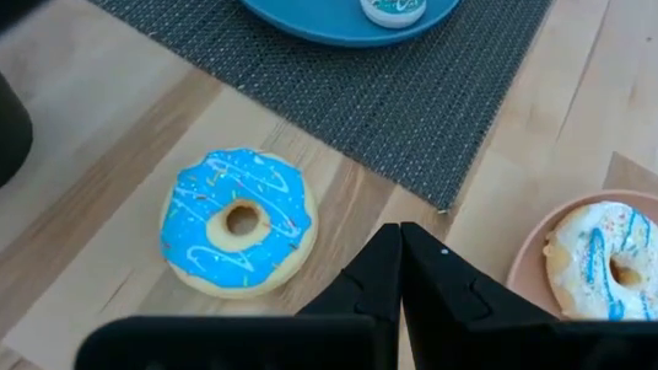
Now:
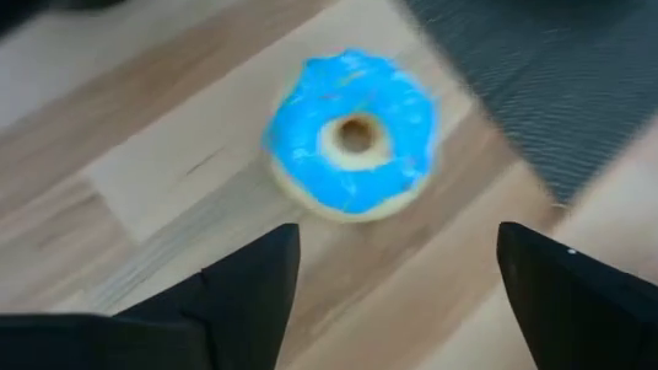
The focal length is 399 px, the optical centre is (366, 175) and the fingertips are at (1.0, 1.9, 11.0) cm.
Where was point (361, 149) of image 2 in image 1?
[252, 227]
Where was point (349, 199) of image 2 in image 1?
[247, 275]
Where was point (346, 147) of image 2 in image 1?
[237, 232]
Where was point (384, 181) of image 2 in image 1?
[273, 248]
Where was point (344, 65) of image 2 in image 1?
[210, 167]
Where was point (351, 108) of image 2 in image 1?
[226, 200]
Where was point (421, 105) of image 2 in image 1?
[284, 176]
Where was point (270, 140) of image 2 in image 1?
[164, 250]
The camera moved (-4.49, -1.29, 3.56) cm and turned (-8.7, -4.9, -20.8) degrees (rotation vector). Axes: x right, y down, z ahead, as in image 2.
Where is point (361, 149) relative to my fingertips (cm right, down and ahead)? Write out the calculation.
Match in image 1: (252, 227)
Lens distortion: small
With the camera's turn undone = (252, 227) rotated by (8.7, 4.9, 20.8) degrees = (288, 130)
Shift in x = 288 - 361 = -73 px
Pixels from centre = 288 - 366 = -78 px
Depth = (focal length · move right - pixels from centre · move ahead) / shift = (399 · (-4.49) - (-78) · 3.56) / (-73) = (-1791.51 - (-277.68)) / (-73) = -1513.83 / (-73) = 20.7 cm
Right of the camera = (x - centre x) · depth / focal length = (361 - 366) · 20.7 / 399 = -0.3 cm
Down from the camera = (y - centre y) · depth / focal length = (149 - 175) · 20.7 / 399 = -1.3 cm
From the fingertips = (right, down, depth) - fingertips = (-0.3, -1.3, 20.7) - (1.0, 1.9, 11.0) = (-1.3, -3.2, 9.7) cm
Between the fingers? no
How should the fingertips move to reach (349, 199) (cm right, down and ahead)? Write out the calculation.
Match in image 1: (247, 275)
Lens distortion: small
With the camera's turn undone = (247, 275) rotated by (8.7, 4.9, 20.8) degrees = (269, 172)
Shift in x = 269 - 349 = -80 px
Pixels from centre = 269 - 366 = -97 px
Depth = (focal length · move right - pixels from centre · move ahead) / shift = (399 · (-4.49) - (-97) · 3.56) / (-80) = (-1791.51 - (-345.32)) / (-80) = -1446.19 / (-80) = 18.1 cm
Right of the camera = (x - centre x) · depth / focal length = (349 - 366) · 18.1 / 399 = -0.8 cm
Down from the camera = (y - centre y) · depth / focal length = (199 - 175) · 18.1 / 399 = 1.1 cm
From the fingertips = (right, down, depth) - fingertips = (-0.8, 1.1, 18.1) - (1.0, 1.9, 11.0) = (-1.8, -0.8, 7.1) cm
Between the fingers? no
